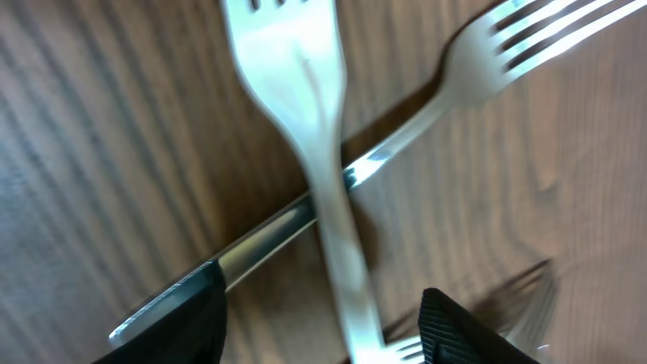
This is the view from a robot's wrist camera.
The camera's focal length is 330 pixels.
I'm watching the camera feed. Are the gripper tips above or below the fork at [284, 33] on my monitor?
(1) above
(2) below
2

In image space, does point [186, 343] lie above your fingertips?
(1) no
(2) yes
1

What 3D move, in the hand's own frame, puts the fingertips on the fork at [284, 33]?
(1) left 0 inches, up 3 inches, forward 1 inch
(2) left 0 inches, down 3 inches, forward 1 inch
1

